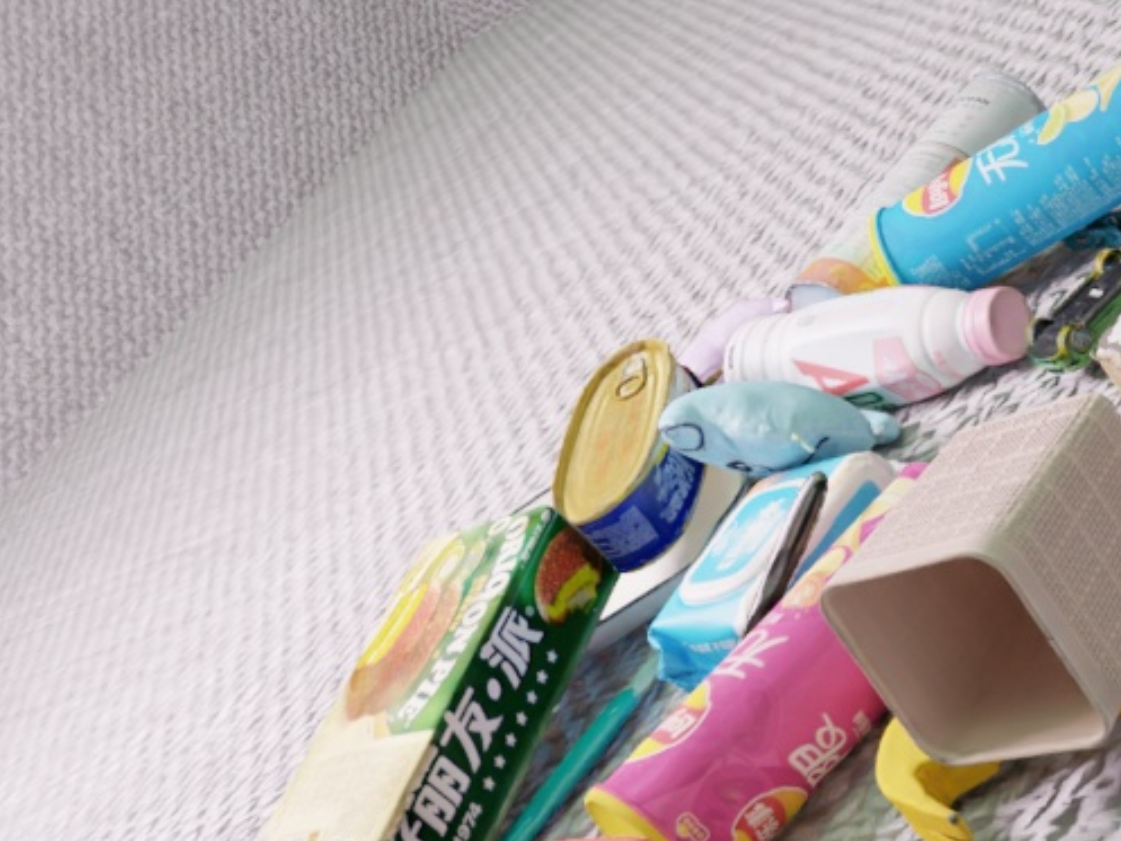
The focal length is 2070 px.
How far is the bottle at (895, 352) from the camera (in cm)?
116.8
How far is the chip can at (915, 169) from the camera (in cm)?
129.2
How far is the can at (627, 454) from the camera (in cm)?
115.8
